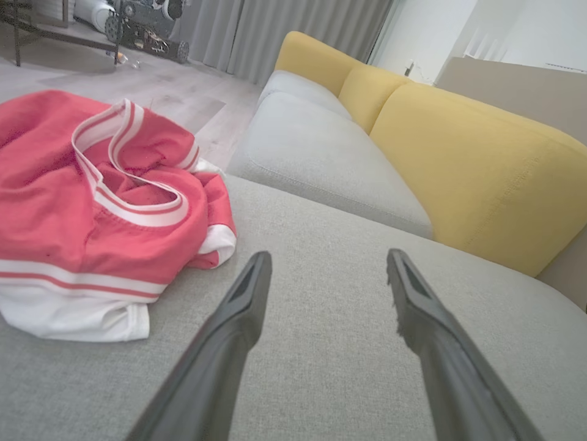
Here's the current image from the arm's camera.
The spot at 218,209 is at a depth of 31.5 centimeters.
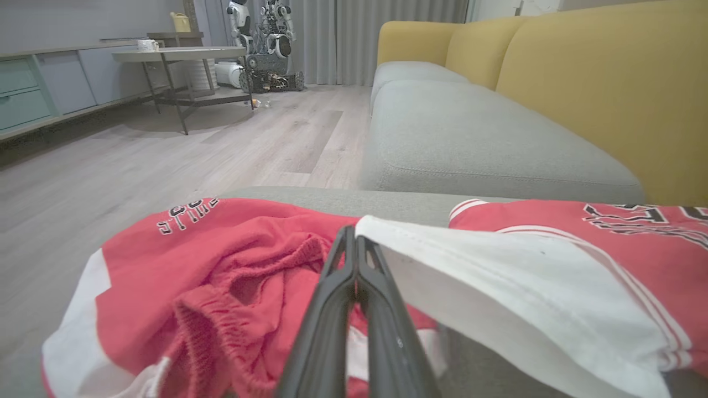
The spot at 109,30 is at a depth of 192.8 centimeters.
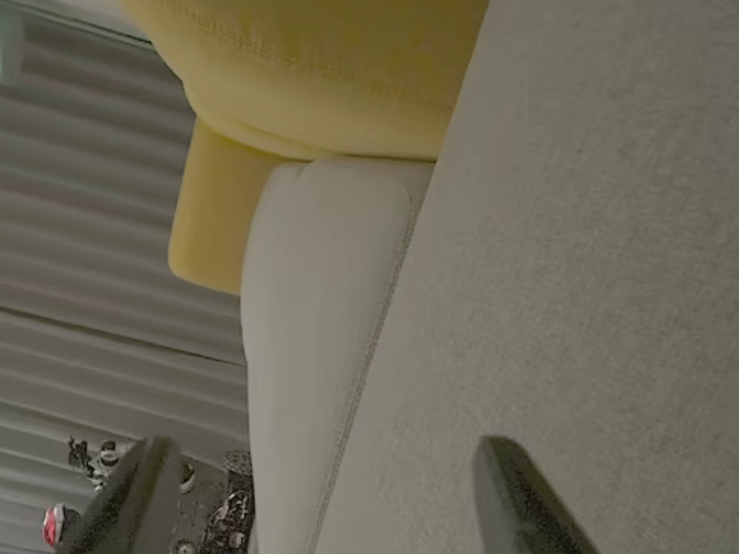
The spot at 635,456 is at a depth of 21.4 centimeters.
